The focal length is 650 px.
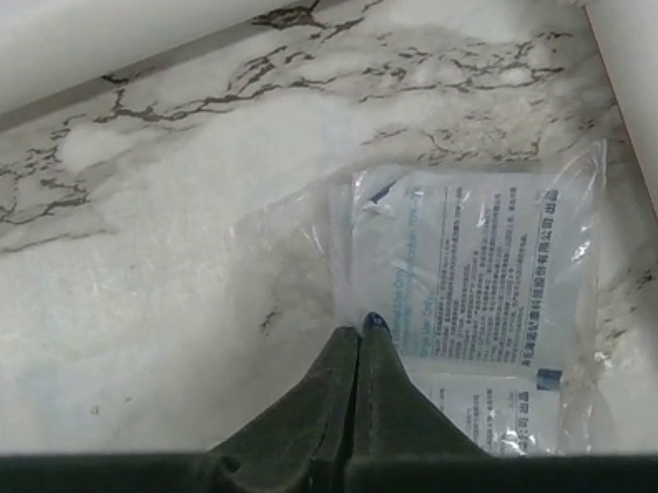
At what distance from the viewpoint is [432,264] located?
0.15 metres

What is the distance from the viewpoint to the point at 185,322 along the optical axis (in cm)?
15.4

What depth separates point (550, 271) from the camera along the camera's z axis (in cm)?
14.7

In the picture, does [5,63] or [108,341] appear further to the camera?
[108,341]

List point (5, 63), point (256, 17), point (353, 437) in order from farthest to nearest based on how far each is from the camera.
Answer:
1. point (256, 17)
2. point (5, 63)
3. point (353, 437)

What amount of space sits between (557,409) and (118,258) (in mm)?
108

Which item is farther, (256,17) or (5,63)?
(256,17)

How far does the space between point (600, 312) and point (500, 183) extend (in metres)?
0.04

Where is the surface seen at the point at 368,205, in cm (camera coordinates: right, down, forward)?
(0.9, -0.9, 14.8)

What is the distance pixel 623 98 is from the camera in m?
0.13

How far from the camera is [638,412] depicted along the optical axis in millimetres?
155

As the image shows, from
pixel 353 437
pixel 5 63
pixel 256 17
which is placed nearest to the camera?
pixel 353 437

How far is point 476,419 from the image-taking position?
150mm

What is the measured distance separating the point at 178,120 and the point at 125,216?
2.5 centimetres

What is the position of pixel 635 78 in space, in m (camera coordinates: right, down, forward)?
(0.061, -0.033, 0.125)

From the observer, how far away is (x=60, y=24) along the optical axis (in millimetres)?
126

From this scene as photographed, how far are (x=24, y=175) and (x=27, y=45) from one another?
0.04 m

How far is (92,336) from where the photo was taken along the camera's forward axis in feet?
0.51

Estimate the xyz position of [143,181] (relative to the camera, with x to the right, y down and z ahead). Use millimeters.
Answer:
(-41, -14, 151)

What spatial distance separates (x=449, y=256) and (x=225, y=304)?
5.3cm

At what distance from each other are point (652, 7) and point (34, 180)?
0.441 feet

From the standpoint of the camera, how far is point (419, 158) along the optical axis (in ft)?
0.49
